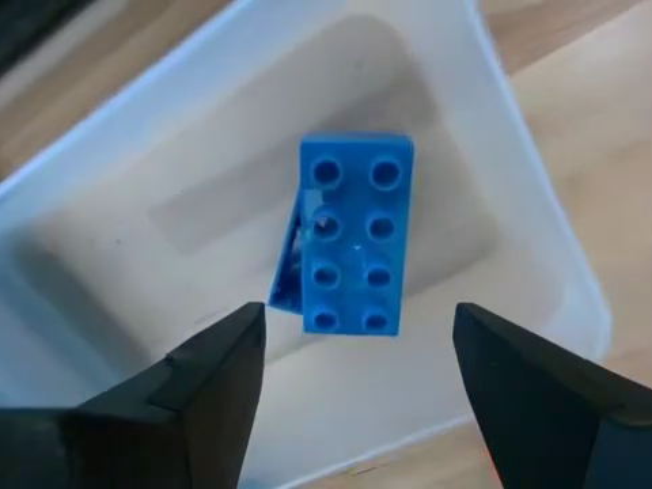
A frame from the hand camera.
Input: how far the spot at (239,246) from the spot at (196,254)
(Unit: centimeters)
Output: Roughly 2.0 cm.
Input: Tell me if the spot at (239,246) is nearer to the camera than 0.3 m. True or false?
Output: true
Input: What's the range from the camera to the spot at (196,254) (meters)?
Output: Around 0.186 m.
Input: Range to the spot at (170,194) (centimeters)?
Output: Around 17.7 cm.
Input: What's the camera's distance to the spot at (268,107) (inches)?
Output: 6.3 in, roughly.
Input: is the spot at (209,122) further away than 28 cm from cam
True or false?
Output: false
